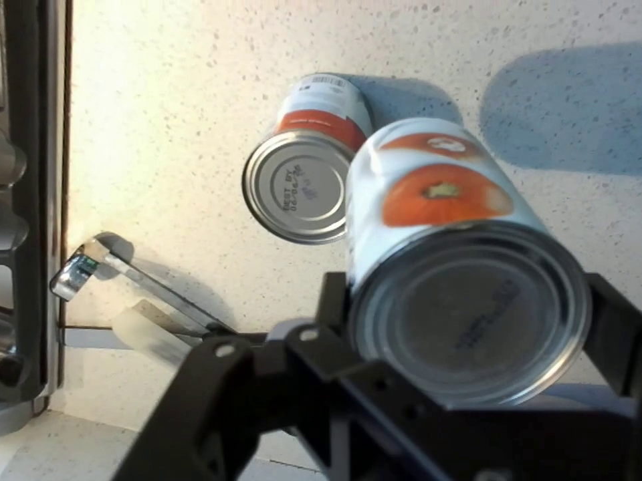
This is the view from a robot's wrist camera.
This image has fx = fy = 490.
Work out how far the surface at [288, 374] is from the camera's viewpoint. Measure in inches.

4.5 inches

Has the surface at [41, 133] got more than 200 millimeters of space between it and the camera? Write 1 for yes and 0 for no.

1

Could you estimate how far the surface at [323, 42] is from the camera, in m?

0.344 meters

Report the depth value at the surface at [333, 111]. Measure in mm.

294 millimeters

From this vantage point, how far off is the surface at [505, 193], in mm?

152 millimeters

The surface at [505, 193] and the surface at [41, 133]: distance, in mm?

352 millimeters

